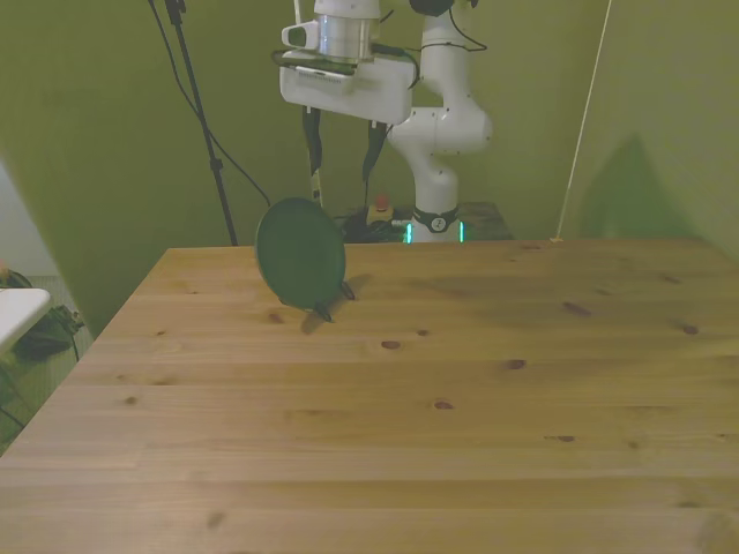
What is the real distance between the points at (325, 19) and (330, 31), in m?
0.016
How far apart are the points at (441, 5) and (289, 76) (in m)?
0.230
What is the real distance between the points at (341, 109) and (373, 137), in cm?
6.1
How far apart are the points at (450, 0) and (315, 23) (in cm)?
18.5
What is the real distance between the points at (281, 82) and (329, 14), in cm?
13.8
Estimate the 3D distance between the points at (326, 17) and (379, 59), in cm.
8.4
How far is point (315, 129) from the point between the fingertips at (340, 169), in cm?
7.0
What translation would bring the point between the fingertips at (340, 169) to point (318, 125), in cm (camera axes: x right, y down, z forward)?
-3.2, -6.1, -2.6
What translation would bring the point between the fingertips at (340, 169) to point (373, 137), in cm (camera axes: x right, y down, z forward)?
5.3, -2.9, -6.6
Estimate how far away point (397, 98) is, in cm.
59.7
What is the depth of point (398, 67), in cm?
58.4
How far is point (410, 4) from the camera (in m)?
0.605
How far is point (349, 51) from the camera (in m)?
0.574
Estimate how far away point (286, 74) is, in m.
0.649
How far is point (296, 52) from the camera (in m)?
0.616
